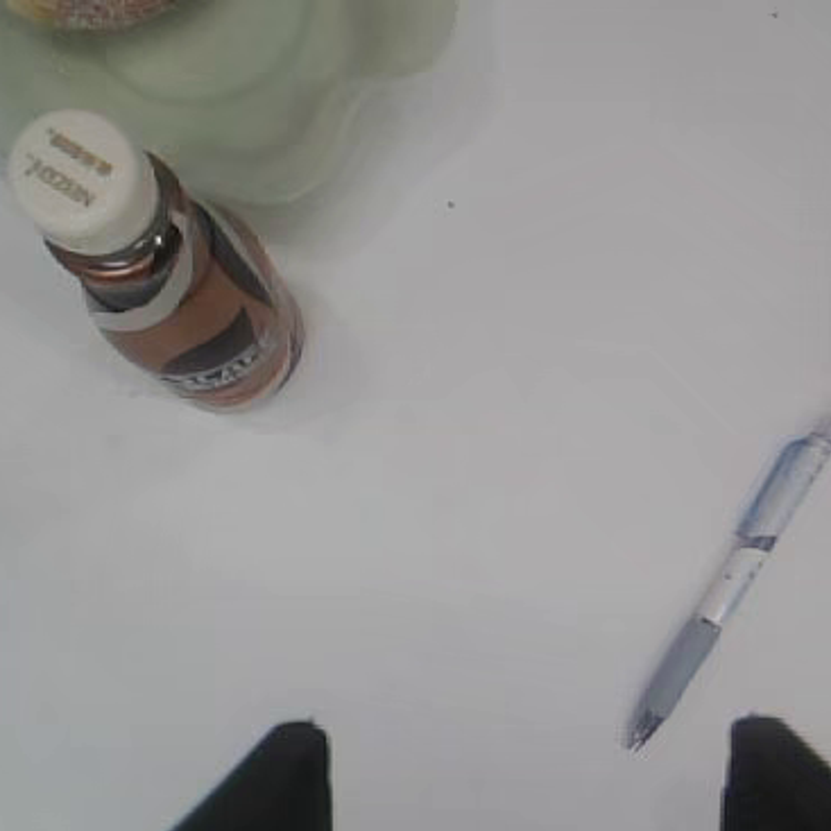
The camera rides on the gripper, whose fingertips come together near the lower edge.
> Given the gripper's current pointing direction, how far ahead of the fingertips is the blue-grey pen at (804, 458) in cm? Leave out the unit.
29.9
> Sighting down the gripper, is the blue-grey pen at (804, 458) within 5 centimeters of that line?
no
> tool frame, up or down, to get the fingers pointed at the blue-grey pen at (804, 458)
down
